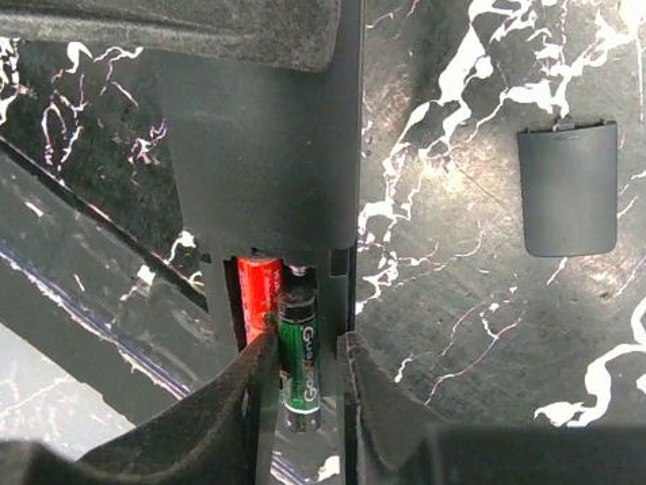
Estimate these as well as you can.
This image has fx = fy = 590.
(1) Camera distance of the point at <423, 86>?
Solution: 25.4 cm.
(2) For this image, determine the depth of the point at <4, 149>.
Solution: 34.3 cm.
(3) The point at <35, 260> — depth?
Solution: 37.0 cm.
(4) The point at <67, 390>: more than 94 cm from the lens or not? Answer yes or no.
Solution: No.
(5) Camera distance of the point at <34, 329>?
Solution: 39.4 cm.
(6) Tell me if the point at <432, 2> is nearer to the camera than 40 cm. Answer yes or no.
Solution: Yes.
